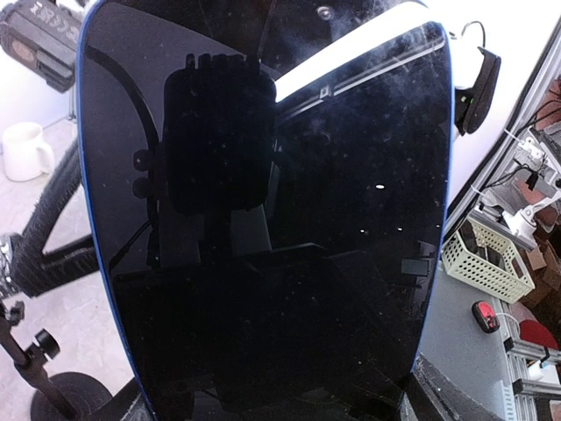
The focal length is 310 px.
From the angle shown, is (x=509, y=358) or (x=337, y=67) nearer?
(x=337, y=67)

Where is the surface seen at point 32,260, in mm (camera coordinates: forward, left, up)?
(92, 97, -19)

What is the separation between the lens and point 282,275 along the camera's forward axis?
59 millimetres

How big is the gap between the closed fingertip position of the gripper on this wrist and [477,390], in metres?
0.563

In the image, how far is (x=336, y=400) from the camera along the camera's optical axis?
69mm

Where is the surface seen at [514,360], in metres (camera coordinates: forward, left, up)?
(0.499, -0.524, -0.334)

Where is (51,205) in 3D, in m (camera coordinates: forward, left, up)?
(0.095, 0.087, 0.002)

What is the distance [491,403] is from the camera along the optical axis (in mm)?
404

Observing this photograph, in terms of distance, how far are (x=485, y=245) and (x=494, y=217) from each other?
350 mm

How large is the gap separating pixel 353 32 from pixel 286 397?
82 mm

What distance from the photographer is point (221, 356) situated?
0.202 feet

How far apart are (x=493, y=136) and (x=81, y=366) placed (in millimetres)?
808

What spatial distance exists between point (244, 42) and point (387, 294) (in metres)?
0.058

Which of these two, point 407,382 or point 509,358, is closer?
point 407,382

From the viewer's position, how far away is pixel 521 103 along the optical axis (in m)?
0.476

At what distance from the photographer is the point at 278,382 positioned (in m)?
0.065

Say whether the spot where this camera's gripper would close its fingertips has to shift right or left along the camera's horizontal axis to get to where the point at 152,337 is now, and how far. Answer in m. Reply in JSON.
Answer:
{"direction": "left", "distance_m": 0.029}

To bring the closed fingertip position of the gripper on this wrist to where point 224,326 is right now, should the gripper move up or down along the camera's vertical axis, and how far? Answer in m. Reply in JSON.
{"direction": "up", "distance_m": 0.027}

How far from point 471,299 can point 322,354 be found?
0.724 metres

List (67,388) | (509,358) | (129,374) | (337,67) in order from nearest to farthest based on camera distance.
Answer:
(337,67) < (67,388) < (129,374) < (509,358)

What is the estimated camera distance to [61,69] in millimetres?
106

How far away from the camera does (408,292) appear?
0.064 m

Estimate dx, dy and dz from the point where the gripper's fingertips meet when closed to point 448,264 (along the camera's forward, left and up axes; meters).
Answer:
(0.558, -0.393, -0.075)

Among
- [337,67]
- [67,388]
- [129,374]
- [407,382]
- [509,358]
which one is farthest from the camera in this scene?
[509,358]

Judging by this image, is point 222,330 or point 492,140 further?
point 492,140

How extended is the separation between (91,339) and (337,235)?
40.2 centimetres

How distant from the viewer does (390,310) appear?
0.064 meters
